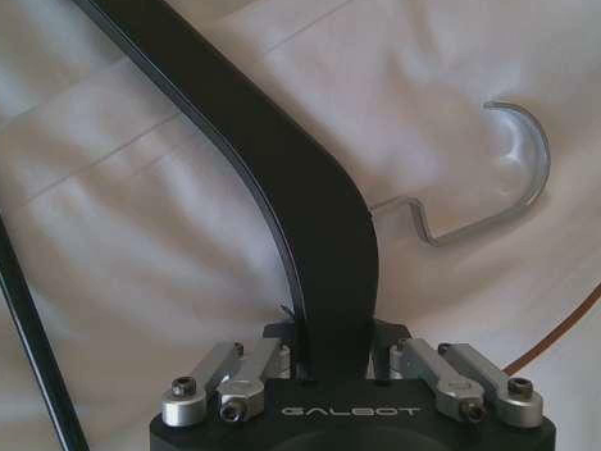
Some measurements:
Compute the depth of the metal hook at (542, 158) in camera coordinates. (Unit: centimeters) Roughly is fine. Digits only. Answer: 23
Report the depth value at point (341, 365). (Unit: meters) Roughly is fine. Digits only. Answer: 0.19
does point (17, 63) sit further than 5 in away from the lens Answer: Yep.
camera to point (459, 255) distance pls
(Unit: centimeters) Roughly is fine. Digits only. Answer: 22
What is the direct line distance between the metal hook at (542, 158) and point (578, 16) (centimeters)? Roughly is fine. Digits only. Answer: 8
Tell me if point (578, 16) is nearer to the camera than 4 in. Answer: Nope.
